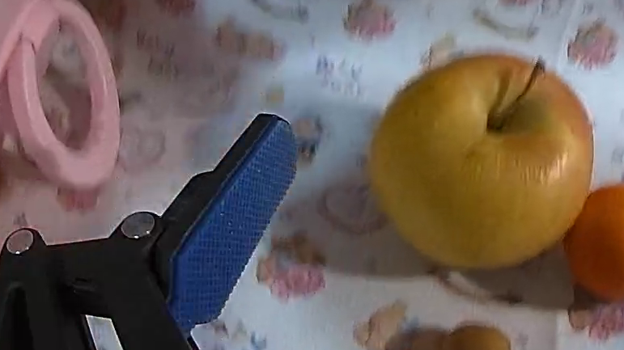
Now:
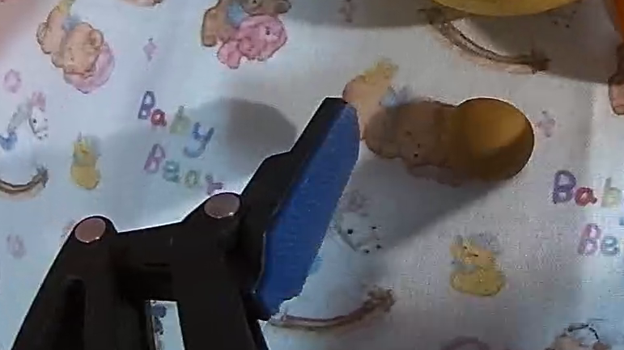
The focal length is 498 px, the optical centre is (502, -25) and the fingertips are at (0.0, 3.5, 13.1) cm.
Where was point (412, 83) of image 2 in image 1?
[420, 315]
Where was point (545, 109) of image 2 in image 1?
[520, 330]
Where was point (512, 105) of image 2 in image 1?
[494, 327]
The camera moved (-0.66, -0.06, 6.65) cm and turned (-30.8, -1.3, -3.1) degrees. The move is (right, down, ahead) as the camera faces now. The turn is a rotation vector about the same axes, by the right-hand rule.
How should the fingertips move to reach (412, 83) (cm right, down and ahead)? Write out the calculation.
Match in image 1: (420, 315)
Lens distortion: too large to triangulate
Depth by eye: about 14.3 cm
Right of the camera: about -2.7 cm
Down from the camera: about 3.2 cm
From the fingertips = (right, down, depth) - fingertips = (-2.7, 3.2, 14.3) - (0.0, 3.5, 13.1) = (-2.7, -0.3, 1.2) cm
Would closing now pinch that exact spot? maybe
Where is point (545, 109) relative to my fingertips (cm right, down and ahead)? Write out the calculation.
Match in image 1: (520, 330)
Lens distortion: too large to triangulate
Depth by eye: about 14.6 cm
Right of the camera = (x - centre x) * depth / focal length = (545 - 502) * 14.6 / 498 = 1.3 cm
Down from the camera = (y - centre y) * depth / focal length = (109 - (-25)) * 14.6 / 498 = 3.9 cm
From the fingertips = (right, down, depth) - fingertips = (1.3, 3.9, 14.6) - (0.0, 3.5, 13.1) = (1.3, 0.4, 1.5) cm
Would closing now pinch that exact spot? maybe
